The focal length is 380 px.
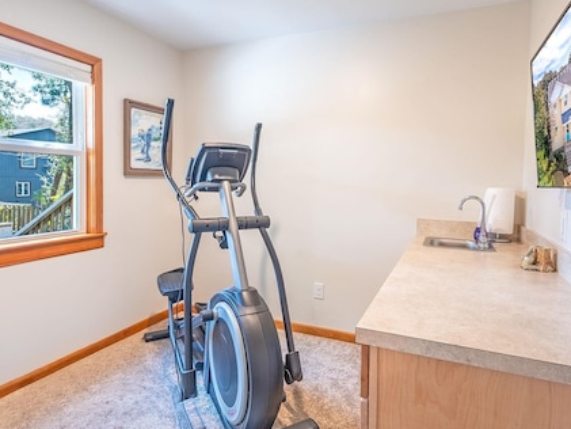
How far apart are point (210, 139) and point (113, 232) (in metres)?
1.17

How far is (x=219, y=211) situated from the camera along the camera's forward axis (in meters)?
3.35

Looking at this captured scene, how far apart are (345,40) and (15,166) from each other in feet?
7.82

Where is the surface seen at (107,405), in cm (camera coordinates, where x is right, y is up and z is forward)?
(-98, -105, 206)

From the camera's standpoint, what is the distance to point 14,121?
2219 millimetres

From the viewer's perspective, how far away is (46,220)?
8.10 ft

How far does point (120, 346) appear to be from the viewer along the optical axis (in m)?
2.78

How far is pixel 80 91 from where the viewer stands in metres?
2.61

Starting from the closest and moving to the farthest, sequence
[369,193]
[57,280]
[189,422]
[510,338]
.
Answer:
[510,338], [189,422], [57,280], [369,193]

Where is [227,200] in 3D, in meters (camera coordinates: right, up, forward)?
(-0.29, 0.07, 1.90)

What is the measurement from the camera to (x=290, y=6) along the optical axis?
8.30 ft

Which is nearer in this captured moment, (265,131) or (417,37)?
(417,37)

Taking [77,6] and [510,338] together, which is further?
[77,6]

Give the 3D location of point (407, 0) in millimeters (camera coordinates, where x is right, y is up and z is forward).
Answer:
(772, 1356, 2443)

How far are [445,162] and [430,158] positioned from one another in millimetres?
101

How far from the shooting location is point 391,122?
2766 mm

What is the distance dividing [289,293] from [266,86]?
67.7 inches

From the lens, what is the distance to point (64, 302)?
2458mm

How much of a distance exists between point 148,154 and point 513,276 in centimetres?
267

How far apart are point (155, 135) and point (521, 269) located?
2.72m

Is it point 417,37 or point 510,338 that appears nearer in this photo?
point 510,338

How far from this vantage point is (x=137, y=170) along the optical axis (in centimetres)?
300

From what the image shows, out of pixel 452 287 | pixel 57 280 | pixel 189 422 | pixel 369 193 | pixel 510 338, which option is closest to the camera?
pixel 510 338
